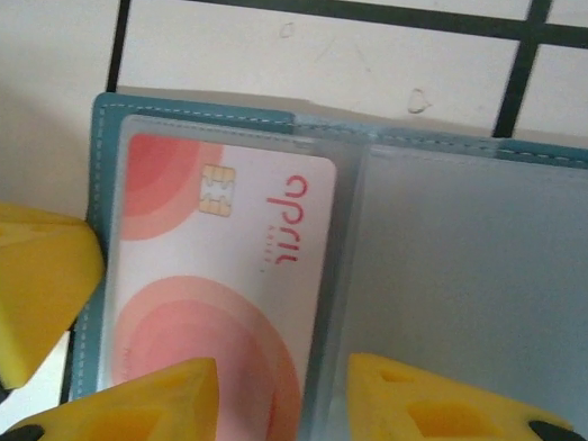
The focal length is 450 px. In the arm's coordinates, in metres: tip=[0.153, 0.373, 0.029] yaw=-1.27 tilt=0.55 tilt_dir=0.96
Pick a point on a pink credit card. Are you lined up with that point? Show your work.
Pink credit card: at (216, 280)
Where the gripper would land: (291, 368)
Gap right in the image ~ -0.018 m
Gap up in the image ~ 0.020 m
Image right, in the arm's axes = (cos(yaw), sin(yaw)) = (cos(-1.27), sin(-1.27)) = (0.296, -0.955)
Image up, in the arm's axes = (-sin(yaw), cos(yaw)) = (0.955, 0.296)
Move = gap right * image right + gap up * image up = -0.018 * (0.296, -0.955) + 0.020 * (0.955, 0.296) = (0.014, 0.023) m
Goal = tip + move = (0.153, 0.373) + (0.014, 0.023) = (0.167, 0.396) m
Distance to move = sqrt(0.014**2 + 0.023**2) = 0.027 m
Lined up (within 0.02 m)? 0.027 >= 0.02, so no
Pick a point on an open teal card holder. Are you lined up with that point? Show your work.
Open teal card holder: at (475, 269)
Where the gripper would land: (291, 368)
Gap right in the image ~ 0.038 m
Gap up in the image ~ 0.024 m
Image right, in the arm's axes = (cos(yaw), sin(yaw)) = (cos(-1.27), sin(-1.27)) = (0.296, -0.955)
Image up, in the arm's axes = (-sin(yaw), cos(yaw)) = (0.955, 0.296)
Move = gap right * image right + gap up * image up = 0.038 * (0.296, -0.955) + 0.024 * (0.955, 0.296) = (0.034, -0.029) m
Goal = tip + move = (0.153, 0.373) + (0.034, -0.029) = (0.187, 0.344) m
Distance to move = sqrt(0.034**2 + (-0.029)**2) = 0.045 m
Lined up (within 0.02 m)? 0.045 >= 0.02, so no
